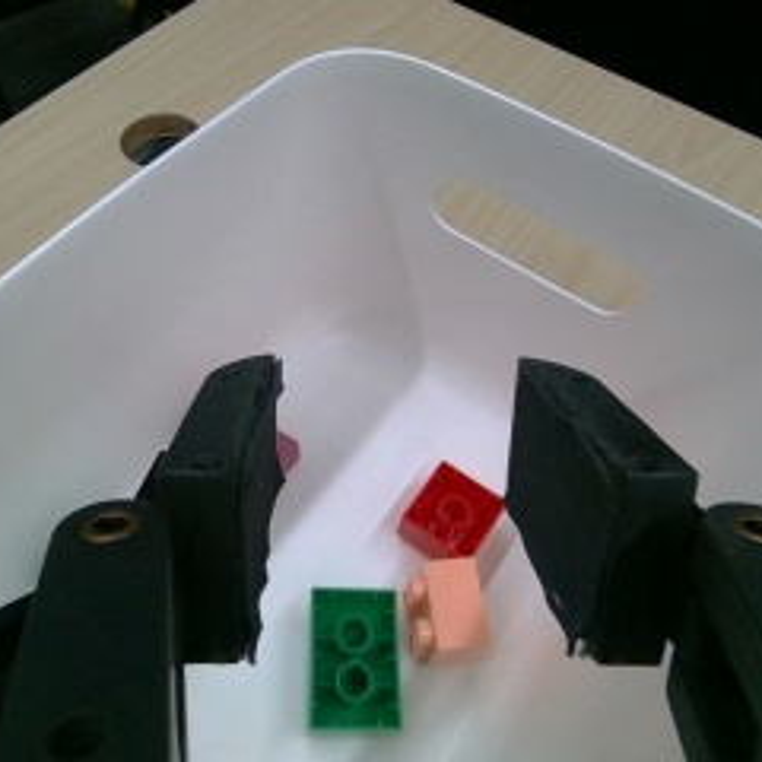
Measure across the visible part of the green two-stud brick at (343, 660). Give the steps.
Actual size ~ 3.1 cm
Opposite edges: (312, 660), (398, 660)
Size in the image = 398 - 312 = 86 px
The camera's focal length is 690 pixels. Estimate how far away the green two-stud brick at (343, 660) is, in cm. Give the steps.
Depth = focal length * actual size / size in the image = 690 * 3.1 / 86 = 24.9 cm
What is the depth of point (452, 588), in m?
0.250
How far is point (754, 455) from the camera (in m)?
0.187
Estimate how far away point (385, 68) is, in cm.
23.0
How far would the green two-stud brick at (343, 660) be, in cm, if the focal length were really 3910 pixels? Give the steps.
Depth = focal length * actual size / size in the image = 3910 * 3.1 / 86 = 140.9 cm
